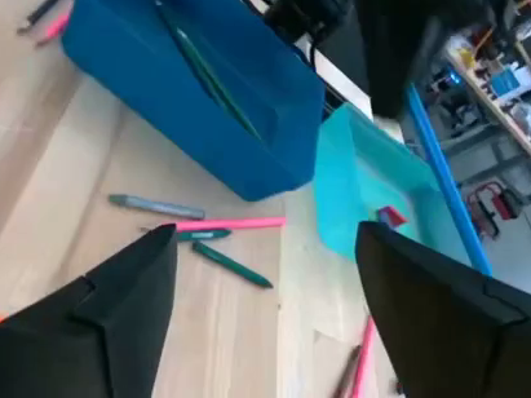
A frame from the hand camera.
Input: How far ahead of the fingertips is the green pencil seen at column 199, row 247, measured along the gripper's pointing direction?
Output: 202 mm ahead.
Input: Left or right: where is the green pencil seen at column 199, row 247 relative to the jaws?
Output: Going by the photo, left.
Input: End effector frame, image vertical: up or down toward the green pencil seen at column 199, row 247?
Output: It's down.
